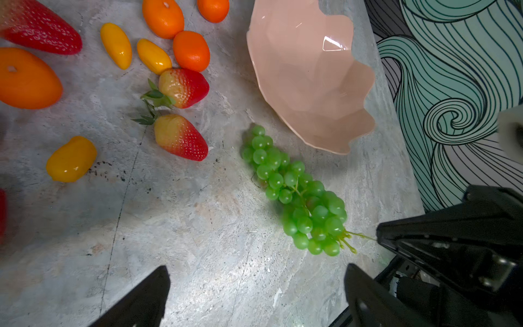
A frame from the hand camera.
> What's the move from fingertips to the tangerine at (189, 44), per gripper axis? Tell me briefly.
That's 78 millimeters left, 110 millimeters up and 184 millimeters forward.
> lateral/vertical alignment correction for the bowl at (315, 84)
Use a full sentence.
Move 109 millimeters right and 62 millimeters up to align with the bowl.
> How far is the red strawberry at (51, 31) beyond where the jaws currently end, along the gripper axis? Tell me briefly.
Still 127 millimeters.
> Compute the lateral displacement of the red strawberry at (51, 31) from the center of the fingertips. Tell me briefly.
About 176 millimeters left.
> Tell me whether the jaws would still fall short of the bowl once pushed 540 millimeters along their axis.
no
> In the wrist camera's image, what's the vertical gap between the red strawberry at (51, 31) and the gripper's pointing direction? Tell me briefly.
115 millimeters up in the tool frame.
